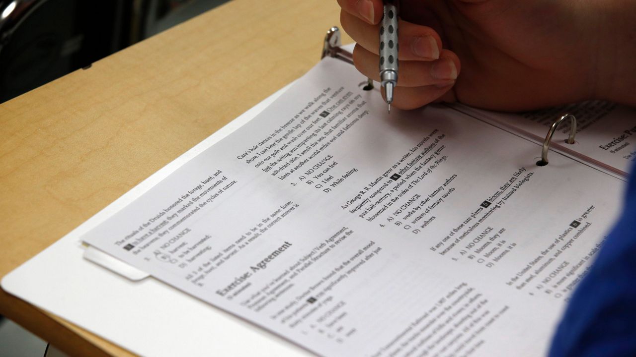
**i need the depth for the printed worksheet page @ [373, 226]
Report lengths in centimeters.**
30.6 cm

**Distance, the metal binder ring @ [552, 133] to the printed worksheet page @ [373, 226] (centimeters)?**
8.0 cm

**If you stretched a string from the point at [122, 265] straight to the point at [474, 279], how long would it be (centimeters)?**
11.4 cm

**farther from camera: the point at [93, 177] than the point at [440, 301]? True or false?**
true

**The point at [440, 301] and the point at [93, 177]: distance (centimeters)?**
13.5 cm

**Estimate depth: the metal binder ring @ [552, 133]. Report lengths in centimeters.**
33.2 cm

